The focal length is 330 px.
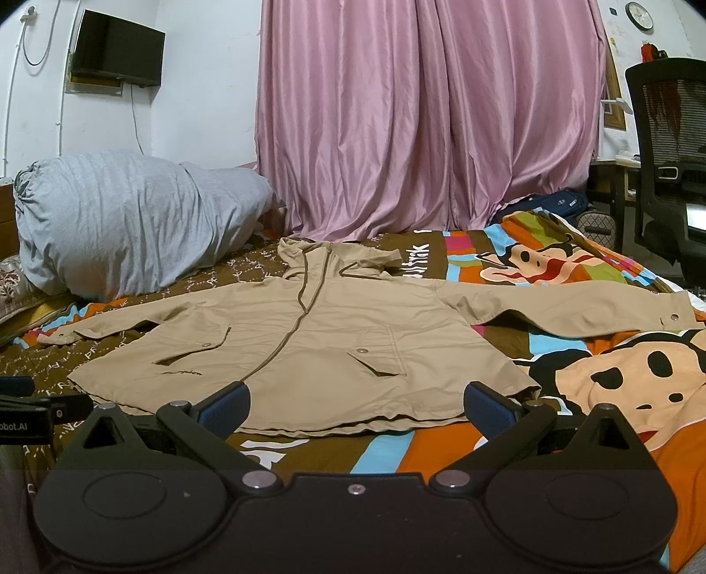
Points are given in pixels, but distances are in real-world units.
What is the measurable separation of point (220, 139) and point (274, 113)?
0.40m

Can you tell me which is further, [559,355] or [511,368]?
[559,355]

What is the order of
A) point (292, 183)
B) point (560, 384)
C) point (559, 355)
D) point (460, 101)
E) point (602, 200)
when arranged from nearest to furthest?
point (560, 384) < point (559, 355) < point (602, 200) < point (460, 101) < point (292, 183)

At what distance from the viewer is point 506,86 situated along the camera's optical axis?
1.11 m

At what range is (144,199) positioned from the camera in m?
0.81

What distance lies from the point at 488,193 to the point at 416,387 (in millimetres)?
1241

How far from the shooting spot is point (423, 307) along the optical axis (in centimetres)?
54.2

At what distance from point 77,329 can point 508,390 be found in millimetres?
838

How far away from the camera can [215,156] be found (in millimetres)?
1562

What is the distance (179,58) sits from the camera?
1.39 metres

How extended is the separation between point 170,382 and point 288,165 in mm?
1285

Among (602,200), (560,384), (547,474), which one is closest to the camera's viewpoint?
(547,474)

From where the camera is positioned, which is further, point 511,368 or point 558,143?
point 558,143

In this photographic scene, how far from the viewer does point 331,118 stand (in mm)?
1251

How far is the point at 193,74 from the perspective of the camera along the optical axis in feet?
4.65

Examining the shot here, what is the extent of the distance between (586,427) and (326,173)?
55.96 inches

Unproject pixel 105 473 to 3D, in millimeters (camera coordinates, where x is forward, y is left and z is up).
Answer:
(45, 51, -34)

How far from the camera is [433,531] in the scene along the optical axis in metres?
0.04

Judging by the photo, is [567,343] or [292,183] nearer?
[567,343]

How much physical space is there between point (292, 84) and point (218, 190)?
658mm

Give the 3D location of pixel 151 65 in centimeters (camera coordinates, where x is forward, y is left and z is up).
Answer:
(133.4, 128.8, 149.7)

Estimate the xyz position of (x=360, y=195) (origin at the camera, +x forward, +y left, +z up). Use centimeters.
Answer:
(120.0, -1.3, 41.3)

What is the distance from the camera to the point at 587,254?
1.965 ft
